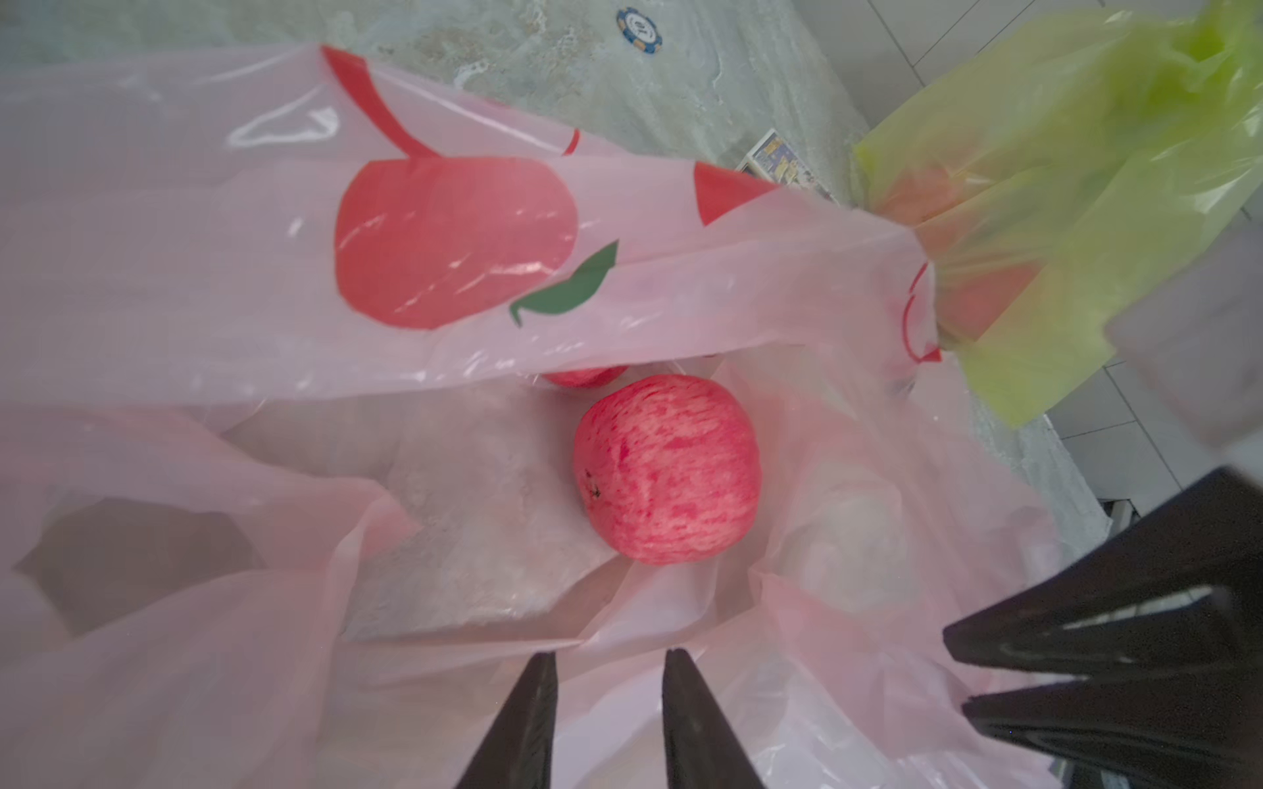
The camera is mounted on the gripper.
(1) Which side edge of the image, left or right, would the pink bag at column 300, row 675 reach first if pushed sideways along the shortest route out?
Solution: Left.
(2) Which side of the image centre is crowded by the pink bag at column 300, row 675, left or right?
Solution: Left.
